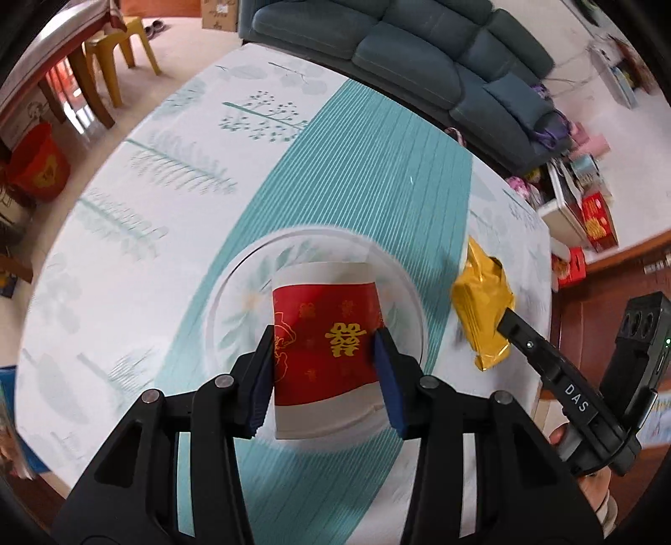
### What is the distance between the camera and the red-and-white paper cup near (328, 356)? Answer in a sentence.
The red-and-white paper cup near (328, 356) has a depth from the camera of 107 millimeters.

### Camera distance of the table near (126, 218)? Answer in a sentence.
Along the camera's viewing axis, the table near (126, 218) is 162 millimeters out.

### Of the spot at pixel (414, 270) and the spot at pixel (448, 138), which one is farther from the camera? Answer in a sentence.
Checking the spot at pixel (448, 138) against the spot at pixel (414, 270), the farther from the camera turns out to be the spot at pixel (448, 138).

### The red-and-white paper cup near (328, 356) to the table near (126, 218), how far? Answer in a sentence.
Measured in 3D, the distance from the red-and-white paper cup near (328, 356) to the table near (126, 218) is 191 millimeters.

